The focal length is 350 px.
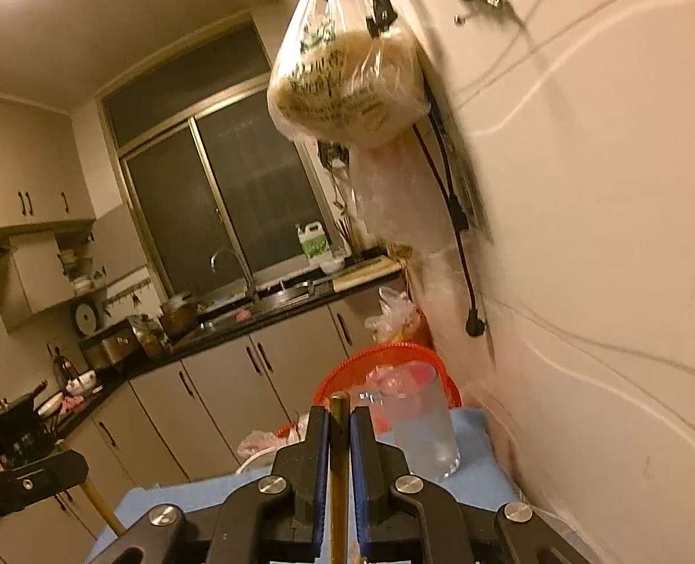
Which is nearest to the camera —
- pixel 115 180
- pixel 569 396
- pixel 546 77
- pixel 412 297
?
pixel 546 77

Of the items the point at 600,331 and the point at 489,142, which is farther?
the point at 489,142

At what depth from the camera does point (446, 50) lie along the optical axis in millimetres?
354

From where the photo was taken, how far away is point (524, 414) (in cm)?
52.6

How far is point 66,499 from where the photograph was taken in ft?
2.513

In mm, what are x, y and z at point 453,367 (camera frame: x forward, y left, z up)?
(1034, -329, -257)

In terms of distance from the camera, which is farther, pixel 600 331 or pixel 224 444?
pixel 224 444

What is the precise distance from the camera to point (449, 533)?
5.9 centimetres

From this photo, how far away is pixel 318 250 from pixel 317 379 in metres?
0.770

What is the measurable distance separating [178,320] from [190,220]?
2.032 feet

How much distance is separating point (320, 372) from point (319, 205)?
3.254 ft

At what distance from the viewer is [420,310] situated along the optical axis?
1.288 metres

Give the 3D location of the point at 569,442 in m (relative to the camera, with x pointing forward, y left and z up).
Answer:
(0.368, -0.302, -0.204)

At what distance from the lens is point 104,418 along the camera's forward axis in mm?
1178

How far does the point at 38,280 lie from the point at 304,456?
6.355ft

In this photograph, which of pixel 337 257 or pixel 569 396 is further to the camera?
pixel 337 257

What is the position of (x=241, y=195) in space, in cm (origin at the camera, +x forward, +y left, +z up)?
(198.8, 61.8, 52.7)

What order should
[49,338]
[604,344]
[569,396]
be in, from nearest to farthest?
[604,344]
[569,396]
[49,338]

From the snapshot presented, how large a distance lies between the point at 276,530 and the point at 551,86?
0.327 metres

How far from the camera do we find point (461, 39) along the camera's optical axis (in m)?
0.310

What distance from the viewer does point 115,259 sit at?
1.872m

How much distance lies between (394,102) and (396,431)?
0.426m

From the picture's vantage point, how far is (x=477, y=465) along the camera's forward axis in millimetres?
400
